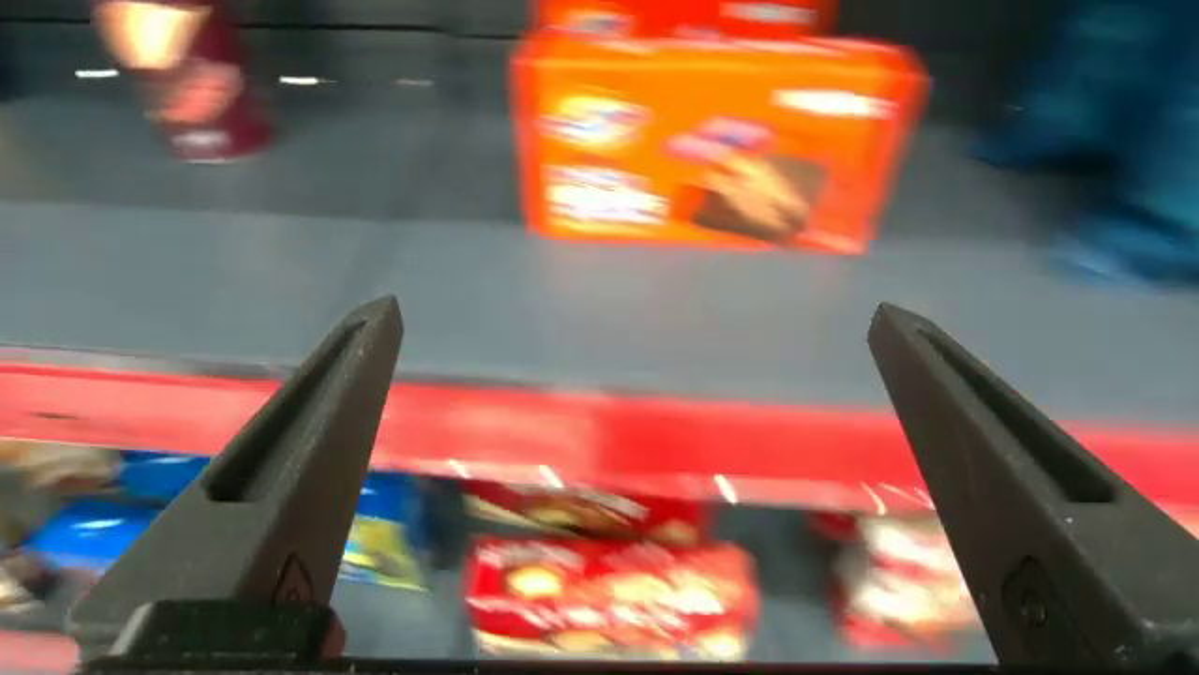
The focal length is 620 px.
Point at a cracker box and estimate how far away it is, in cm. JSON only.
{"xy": [581, 599], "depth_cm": 50.3}
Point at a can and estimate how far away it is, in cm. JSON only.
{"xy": [173, 44], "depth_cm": 37.9}
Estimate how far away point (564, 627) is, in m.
0.531
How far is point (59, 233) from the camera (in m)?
0.357
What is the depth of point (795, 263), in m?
0.337
